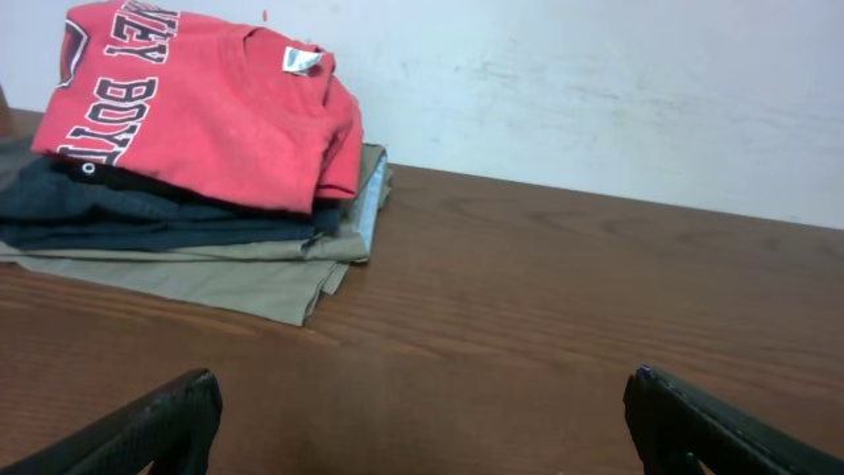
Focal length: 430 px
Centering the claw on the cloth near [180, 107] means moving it 7.5 in to the left and 0.7 in up.
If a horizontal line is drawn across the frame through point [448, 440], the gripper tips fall above it.
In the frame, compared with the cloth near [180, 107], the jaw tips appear lower.
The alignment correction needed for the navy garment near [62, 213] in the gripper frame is 10.9 in to the left and 2.1 in down.
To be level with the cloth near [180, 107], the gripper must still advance 10.7 in.
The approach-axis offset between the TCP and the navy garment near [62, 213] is 9.0 in.
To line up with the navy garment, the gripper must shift left.
